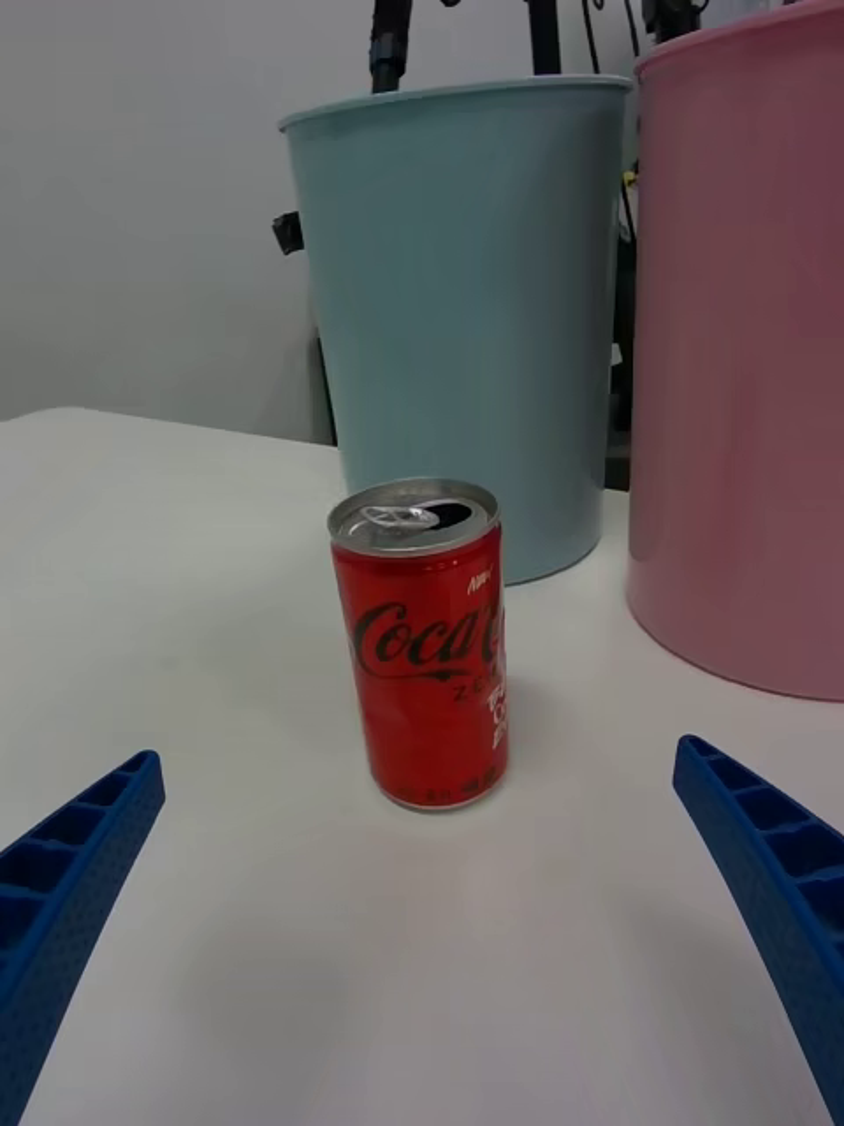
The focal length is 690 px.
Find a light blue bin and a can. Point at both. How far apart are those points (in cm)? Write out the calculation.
Light blue bin: at (465, 284), depth ≈ 28.7 cm
Can: at (421, 584), depth ≈ 19.2 cm
Gap in the image plane ≈ 12.5 cm
Depth gap = 28.7 − 19.2 = 9.5 cm
Straight-line distance = √(gap in the image plane² + depth gap²) = √(12.5² + 9.5²) = 15.7 cm
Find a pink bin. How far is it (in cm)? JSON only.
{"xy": [737, 521], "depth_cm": 25.1}
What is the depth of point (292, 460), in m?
0.570
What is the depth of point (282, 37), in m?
1.611
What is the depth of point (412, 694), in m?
0.210
